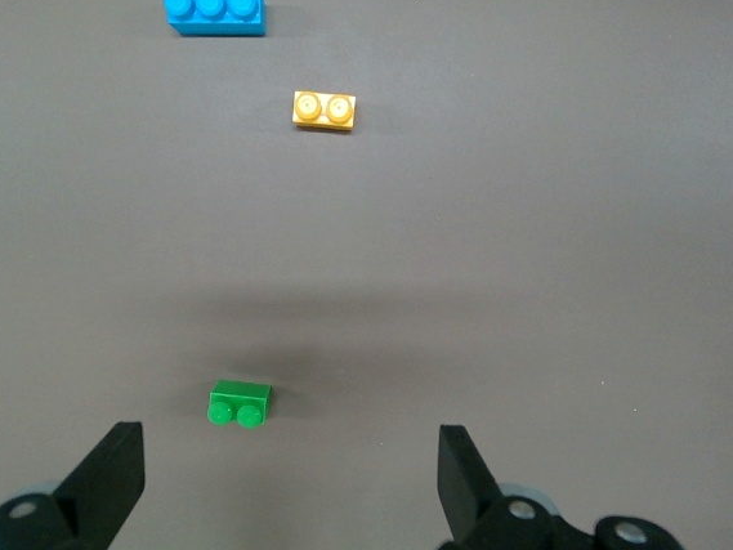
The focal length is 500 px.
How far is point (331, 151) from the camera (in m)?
0.55
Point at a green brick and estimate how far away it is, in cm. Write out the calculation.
Position in the image: (241, 402)
Endpoints: (210, 401), (268, 407)
Apparent span = √((268 − 210)² + (407 − 401)²) = 58 px
Real span ≈ 6.3 cm
Distance from the camera = focal length × real span ÷ apparent span = 500 × 6.3 ÷ 58 = 54.3 cm
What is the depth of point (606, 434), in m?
0.59
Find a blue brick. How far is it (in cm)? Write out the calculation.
Position in the image: (213, 12)
Endpoints: (166, 11), (264, 11)
Apparent span = 264 − 166 = 98 px
Real span ≈ 9.5 cm
Distance from the camera = focal length × real span ÷ apparent span = 500 × 9.5 ÷ 98 = 48.5 cm
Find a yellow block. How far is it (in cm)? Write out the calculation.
Position in the image: (322, 111)
Endpoints: (294, 108), (353, 113)
Apparent span = √((353 − 294)² + (113 − 108)²) = 59 px
Real span ≈ 5.9 cm
Distance from the camera = focal length × real span ÷ apparent span = 500 × 5.9 ÷ 59 = 50.0 cm
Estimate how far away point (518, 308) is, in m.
0.57
